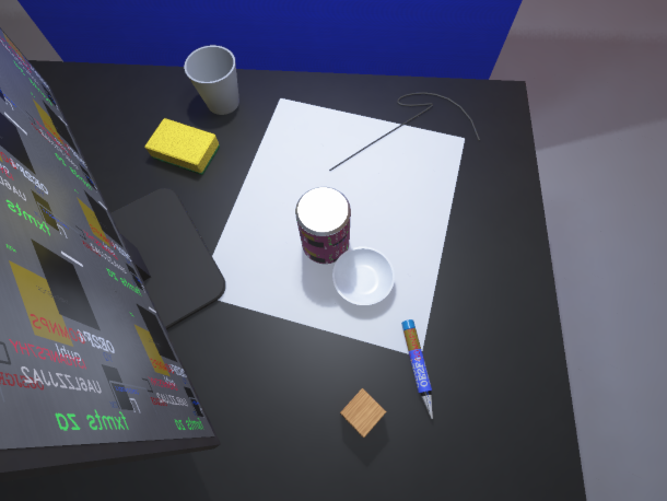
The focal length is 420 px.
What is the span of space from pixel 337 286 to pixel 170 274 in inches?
9.88

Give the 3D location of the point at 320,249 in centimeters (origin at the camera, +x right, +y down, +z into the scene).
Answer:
(-1.8, -0.1, 59.0)

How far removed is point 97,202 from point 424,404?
49.0 centimetres

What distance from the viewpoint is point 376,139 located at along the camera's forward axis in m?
0.730

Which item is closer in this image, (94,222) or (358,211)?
(94,222)

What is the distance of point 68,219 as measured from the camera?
1.273 feet

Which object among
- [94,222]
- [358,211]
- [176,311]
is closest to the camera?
[94,222]

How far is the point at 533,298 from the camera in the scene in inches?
24.38

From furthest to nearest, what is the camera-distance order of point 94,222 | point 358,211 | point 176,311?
point 358,211 > point 176,311 > point 94,222

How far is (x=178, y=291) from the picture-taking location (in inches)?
24.43

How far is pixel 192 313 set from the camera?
612 millimetres

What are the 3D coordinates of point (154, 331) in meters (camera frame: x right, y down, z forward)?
(-0.190, 0.086, 0.449)

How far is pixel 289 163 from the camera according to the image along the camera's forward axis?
0.716 meters

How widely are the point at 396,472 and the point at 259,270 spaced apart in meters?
0.331

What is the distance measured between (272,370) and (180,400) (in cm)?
19.2

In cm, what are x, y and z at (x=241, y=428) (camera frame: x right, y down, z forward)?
(-12.1, 23.3, 55.7)

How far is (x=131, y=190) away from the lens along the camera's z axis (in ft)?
2.297

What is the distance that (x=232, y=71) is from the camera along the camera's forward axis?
68.4 centimetres

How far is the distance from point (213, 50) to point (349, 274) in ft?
1.452

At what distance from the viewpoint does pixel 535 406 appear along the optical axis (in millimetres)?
562

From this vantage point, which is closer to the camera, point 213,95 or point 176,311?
point 176,311

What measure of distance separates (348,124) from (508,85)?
1.018ft
